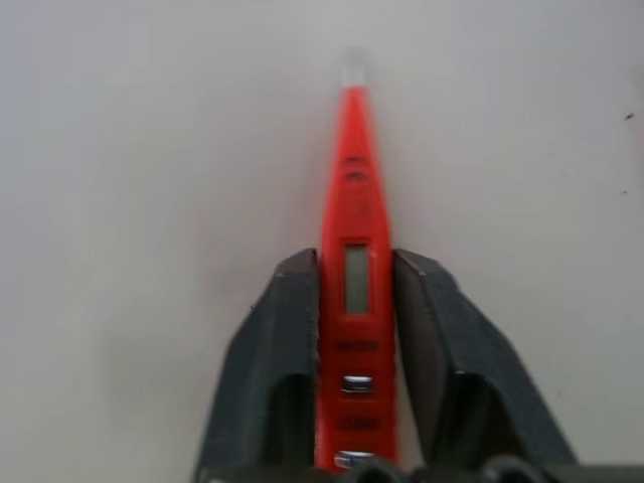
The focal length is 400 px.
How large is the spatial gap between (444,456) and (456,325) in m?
0.023

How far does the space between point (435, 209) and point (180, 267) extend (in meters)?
0.069

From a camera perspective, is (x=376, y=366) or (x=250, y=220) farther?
(x=250, y=220)

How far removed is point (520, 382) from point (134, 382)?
0.084 meters

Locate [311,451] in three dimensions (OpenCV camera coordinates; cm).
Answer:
(-0.2, 3.6, 6.8)

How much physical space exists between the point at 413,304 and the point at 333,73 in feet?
0.253

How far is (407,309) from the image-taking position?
8.5 centimetres

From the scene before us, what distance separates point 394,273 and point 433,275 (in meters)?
0.014

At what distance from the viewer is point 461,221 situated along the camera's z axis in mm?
107

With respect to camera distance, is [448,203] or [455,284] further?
[448,203]

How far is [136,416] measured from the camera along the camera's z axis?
92 millimetres

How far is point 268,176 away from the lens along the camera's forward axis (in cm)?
11.0

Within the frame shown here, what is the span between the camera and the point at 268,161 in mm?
111

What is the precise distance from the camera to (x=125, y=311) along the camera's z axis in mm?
100

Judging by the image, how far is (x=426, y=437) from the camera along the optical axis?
0.238ft

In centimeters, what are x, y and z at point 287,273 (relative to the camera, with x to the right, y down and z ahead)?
(-0.8, 0.6, 8.5)

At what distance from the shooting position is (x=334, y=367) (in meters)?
0.084

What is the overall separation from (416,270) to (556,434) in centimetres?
3.7

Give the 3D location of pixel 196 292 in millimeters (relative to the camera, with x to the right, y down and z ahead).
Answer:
(-32, 12, 101)

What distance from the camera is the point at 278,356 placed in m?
0.063

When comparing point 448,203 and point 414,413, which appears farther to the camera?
point 448,203
